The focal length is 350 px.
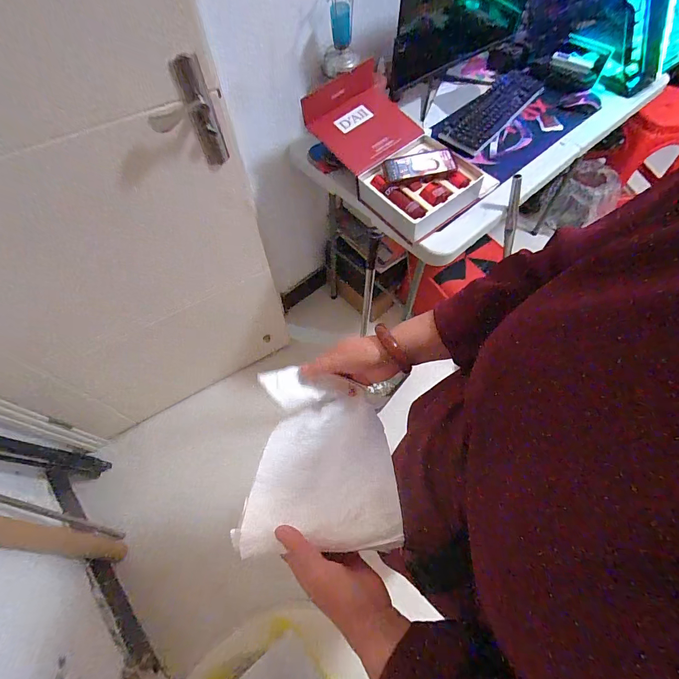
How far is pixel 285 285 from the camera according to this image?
1.463 m

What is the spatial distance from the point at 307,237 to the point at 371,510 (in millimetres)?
1135

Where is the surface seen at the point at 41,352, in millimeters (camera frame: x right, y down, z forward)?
(-917, 39, 1072)

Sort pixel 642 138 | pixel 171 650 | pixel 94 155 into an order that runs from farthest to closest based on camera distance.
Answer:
pixel 642 138 > pixel 171 650 > pixel 94 155

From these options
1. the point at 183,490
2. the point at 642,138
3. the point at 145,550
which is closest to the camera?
the point at 145,550

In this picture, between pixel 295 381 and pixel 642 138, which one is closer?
pixel 295 381

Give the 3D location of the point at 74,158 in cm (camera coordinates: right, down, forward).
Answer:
(-61.5, -41.9, 80.8)

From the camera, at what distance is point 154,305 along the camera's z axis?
3.921 feet

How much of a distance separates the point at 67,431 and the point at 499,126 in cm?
167.9

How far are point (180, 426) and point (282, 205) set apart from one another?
3.141 feet

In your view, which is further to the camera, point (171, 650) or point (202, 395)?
point (202, 395)

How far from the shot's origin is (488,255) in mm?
1318

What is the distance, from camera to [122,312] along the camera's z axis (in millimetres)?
1147

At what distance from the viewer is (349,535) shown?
342 millimetres

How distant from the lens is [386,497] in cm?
36.9

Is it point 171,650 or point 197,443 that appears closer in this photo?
point 171,650

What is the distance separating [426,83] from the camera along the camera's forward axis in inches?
43.24

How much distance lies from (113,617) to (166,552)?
8.53 inches

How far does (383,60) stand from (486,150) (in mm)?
387

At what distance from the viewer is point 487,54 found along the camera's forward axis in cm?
115.5

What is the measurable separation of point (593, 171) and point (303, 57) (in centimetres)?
150.0

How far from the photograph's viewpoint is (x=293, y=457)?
410mm

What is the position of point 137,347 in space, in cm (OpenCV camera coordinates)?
(-72.7, 2.7, 125.6)
